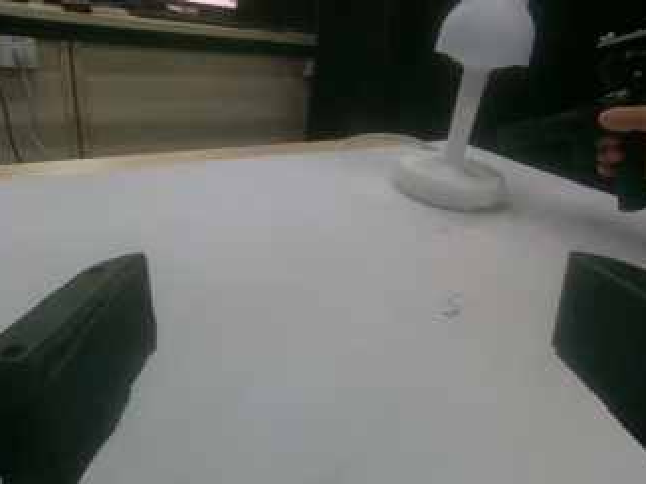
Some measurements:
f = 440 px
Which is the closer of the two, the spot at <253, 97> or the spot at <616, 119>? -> The spot at <616, 119>
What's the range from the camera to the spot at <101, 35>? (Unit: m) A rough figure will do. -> 1.29 m
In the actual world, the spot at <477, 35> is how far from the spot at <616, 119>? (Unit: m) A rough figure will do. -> 0.14 m
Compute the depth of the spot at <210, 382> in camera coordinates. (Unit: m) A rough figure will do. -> 0.20 m
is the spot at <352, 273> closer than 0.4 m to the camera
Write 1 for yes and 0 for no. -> 1
